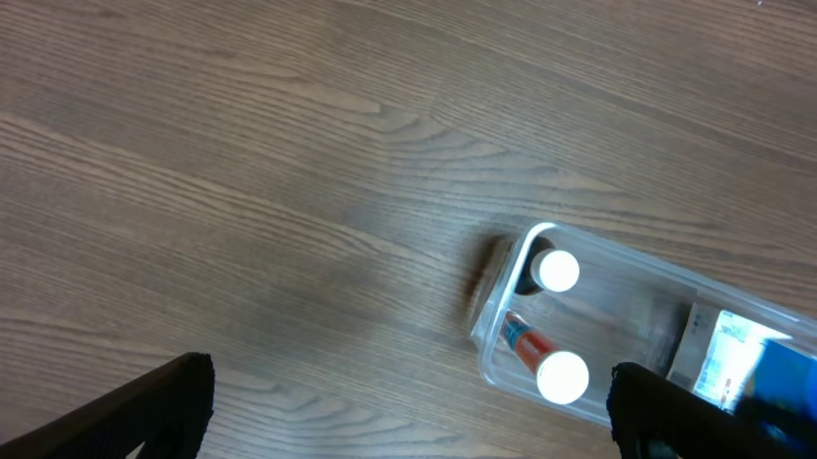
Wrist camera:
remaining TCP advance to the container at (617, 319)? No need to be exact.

Moving straight along its axis, the tool tip reaches the level of the container at (617, 319) after 27 centimetres.

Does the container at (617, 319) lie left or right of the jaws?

Relative to the gripper, the container at (617, 319) is on the right.

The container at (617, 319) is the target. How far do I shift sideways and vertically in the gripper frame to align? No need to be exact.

To center the container at (617, 319) on the tool axis, the gripper moves 21 centimetres right and 19 centimetres down.

